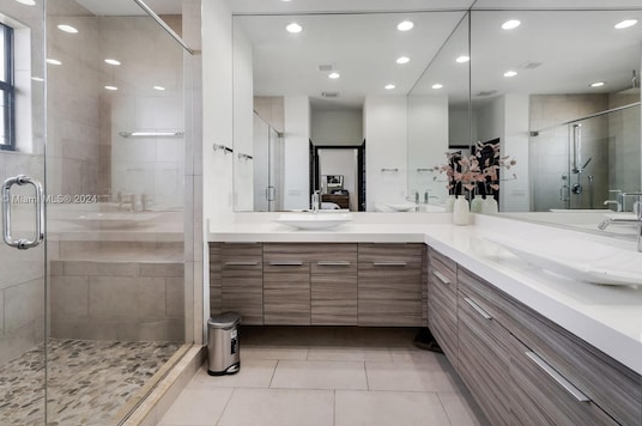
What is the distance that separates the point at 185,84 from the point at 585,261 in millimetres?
2302

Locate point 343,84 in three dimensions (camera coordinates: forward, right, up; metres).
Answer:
(2.70, 0.19, 1.12)

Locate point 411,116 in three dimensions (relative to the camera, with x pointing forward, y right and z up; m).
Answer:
(2.70, 0.78, 0.84)

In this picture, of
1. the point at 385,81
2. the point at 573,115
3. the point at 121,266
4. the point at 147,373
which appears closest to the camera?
the point at 573,115

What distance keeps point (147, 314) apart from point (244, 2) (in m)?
2.38

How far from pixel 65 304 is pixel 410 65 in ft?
9.86

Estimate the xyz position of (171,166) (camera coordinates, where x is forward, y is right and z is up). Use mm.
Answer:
(2177, -1010, 319)

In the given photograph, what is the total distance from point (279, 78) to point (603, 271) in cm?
253

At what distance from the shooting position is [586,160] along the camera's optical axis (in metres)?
1.45

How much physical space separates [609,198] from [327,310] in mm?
1627

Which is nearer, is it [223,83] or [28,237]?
[28,237]

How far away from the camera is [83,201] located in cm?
201

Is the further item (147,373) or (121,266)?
(121,266)

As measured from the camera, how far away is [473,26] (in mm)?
2345

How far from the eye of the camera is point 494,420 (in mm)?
1243

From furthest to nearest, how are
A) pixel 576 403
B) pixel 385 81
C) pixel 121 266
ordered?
pixel 385 81 > pixel 121 266 > pixel 576 403

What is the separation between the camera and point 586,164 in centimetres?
146

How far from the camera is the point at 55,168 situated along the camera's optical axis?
1775 mm

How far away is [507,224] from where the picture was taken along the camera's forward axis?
2106mm

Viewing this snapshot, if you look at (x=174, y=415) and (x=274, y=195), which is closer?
(x=174, y=415)

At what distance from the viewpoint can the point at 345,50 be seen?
2.64m

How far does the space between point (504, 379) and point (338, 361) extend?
119cm

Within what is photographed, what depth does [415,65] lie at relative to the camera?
2.70m
